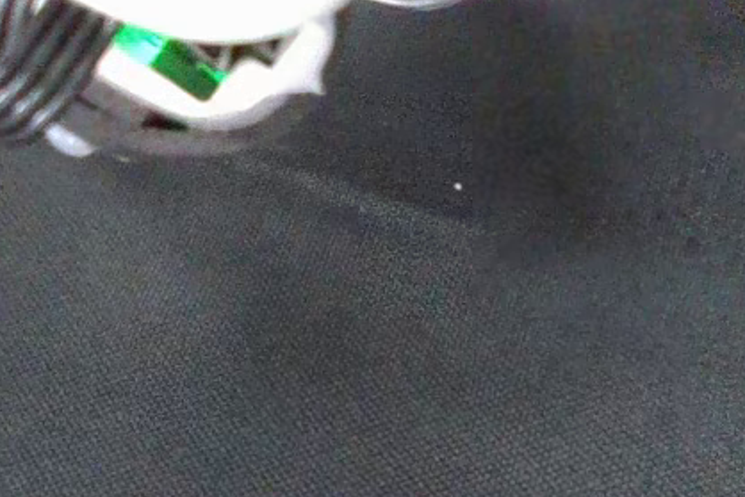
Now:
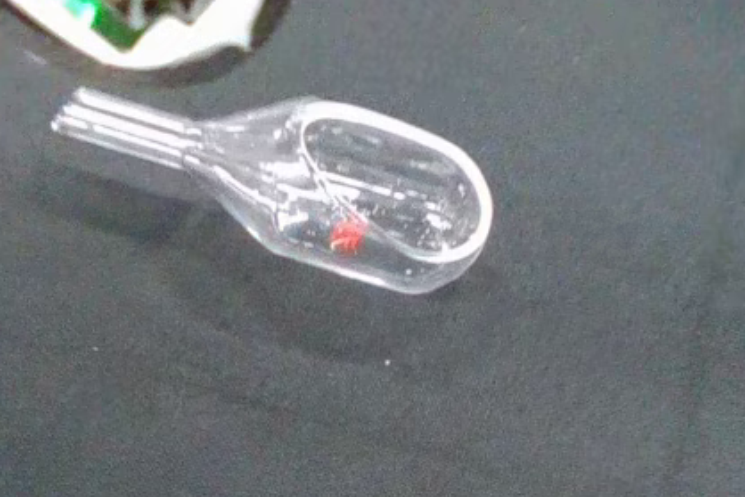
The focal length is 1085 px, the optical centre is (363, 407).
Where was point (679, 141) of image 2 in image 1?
out of view
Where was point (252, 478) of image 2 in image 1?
[240, 389]
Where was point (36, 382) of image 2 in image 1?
out of view
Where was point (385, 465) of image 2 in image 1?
[462, 358]
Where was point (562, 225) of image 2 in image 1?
out of view
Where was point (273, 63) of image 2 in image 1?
out of view
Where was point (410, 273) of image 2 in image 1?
moved
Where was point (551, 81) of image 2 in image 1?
out of view
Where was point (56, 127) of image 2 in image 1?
out of view
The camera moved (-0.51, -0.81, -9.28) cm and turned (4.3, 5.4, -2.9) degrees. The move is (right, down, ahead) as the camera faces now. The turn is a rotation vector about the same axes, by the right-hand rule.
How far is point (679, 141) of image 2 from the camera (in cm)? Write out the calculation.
Same point in image 1: out of view, so can't triangulate
Estimated depth ≈ 27.7 cm
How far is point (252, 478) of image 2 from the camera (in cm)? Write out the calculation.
Same point in image 1: (240, 389)
Lens distortion: small
Corrected for the turn = (240, 389) rotated by (-4.3, -5.4, 2.9) degrees = (134, 462)
Disparity in x = 134 - 252 = -118 px
Pixels from centre = 134 - 363 = -229 px
Depth = (focal length · move right - pixels from centre · move ahead) / disparity = (1085 · (-0.51) - (-229) · (-9.28)) / (-118) = (-553.35 - 2125.12) / (-118) = -2678.47 / (-118) = 22.7 cm
